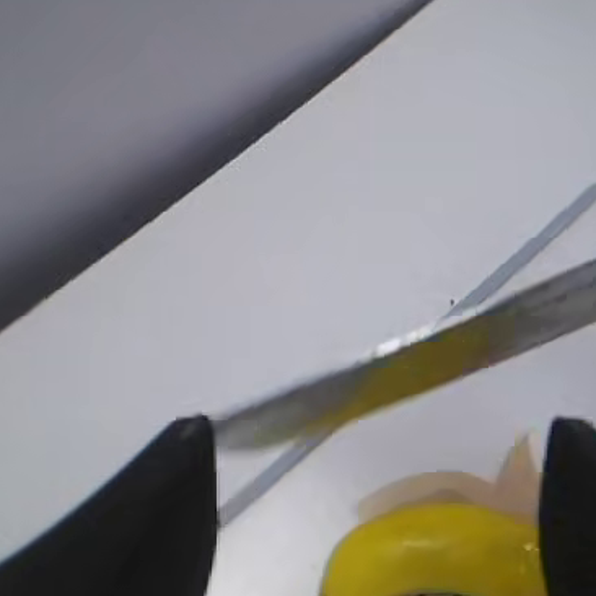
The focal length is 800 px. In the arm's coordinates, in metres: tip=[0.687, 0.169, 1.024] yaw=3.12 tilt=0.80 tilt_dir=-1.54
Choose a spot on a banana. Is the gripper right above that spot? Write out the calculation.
Banana: pixel (442, 565)
Where the gripper would land: (398, 587)
Gap right in the picture ≈ 0.017 m
Gap up in the picture ≈ 0.007 m
Picture right, in the arm's axes = (cos(yaw), sin(yaw)) = (cos(3.12), sin(3.12)) = (-1.000, 0.022)
Picture up, in the arm's axes = (-sin(yaw), cos(yaw)) = (-0.022, -1.000)
Move = gap right × picture right + gap up × picture up = 0.017 × (-1.000, 0.022) + 0.007 × (-0.022, -1.000) = (-0.017, -0.007) m
Goal = tip + move = (0.687, 0.169) + (-0.017, -0.007) = (0.670, 0.162) m
Distance to move = √((-0.017)² + (-0.007)²) = 0.018 m
Lined up (within 0.02 m)? 0.018 < 0.02, so yes
